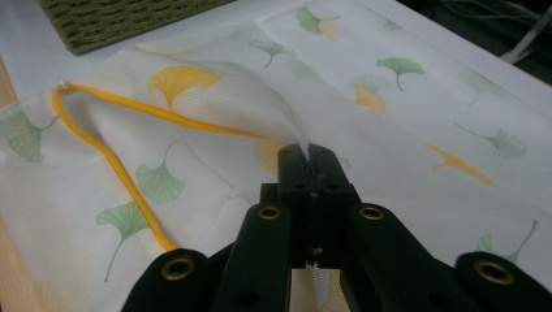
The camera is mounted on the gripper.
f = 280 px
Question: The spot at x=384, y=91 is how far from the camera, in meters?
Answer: 0.313m

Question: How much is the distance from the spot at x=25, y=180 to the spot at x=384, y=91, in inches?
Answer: 13.9in

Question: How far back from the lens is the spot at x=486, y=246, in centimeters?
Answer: 21.9cm

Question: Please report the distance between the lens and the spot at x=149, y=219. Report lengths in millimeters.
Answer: 214mm

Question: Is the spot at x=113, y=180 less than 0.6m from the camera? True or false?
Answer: true

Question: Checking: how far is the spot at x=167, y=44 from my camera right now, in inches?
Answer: 13.6in

